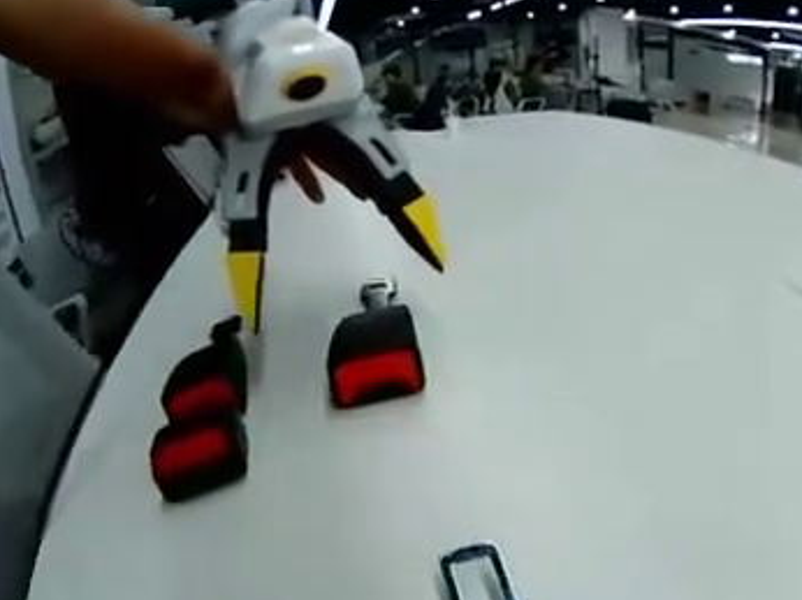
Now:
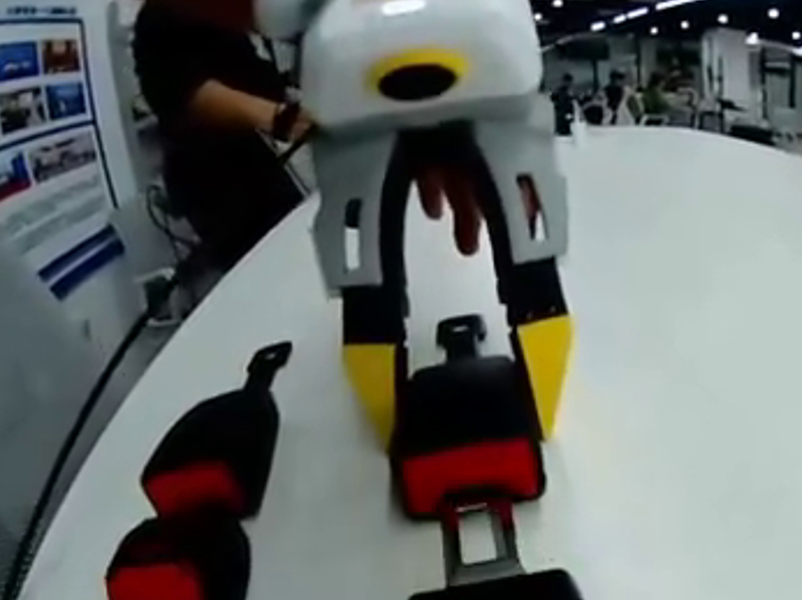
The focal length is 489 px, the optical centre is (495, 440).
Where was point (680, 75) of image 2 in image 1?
[557, 56]
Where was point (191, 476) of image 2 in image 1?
[202, 387]
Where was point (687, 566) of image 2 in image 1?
[528, 391]
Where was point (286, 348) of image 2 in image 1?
[237, 319]
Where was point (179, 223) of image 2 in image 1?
[91, 247]
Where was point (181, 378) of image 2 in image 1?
[152, 355]
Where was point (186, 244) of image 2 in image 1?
[98, 267]
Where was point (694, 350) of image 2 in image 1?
[535, 281]
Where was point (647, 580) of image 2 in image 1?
[503, 400]
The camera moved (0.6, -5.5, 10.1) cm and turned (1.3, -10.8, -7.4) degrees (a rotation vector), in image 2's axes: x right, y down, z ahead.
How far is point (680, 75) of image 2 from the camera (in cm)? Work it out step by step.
Match in image 1: (557, 56)
Lens distortion: too large to triangulate
Depth by eye ≈ 422.9 cm
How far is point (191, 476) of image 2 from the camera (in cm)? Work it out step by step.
Match in image 1: (202, 387)
Lens distortion: too large to triangulate
Depth by eye ≈ 16.2 cm
